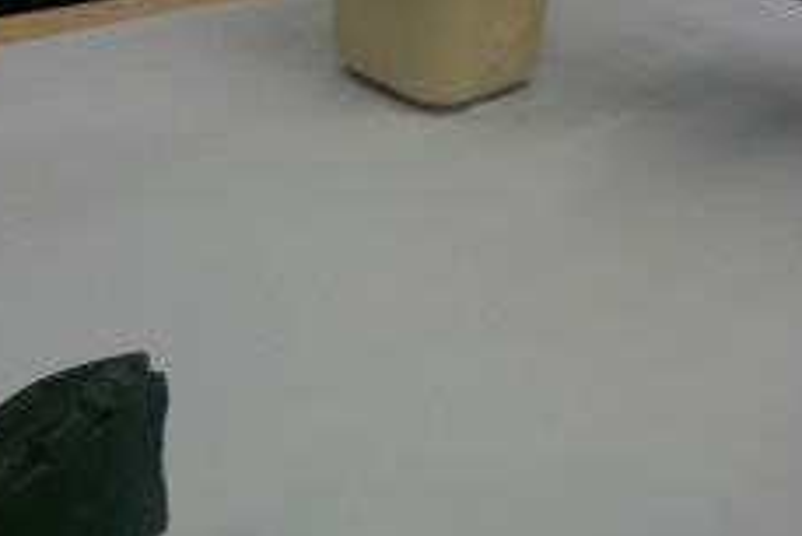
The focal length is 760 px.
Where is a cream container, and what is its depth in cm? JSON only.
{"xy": [443, 19], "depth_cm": 32.1}
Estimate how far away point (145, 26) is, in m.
0.403
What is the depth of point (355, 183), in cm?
29.9
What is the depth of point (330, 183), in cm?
29.7
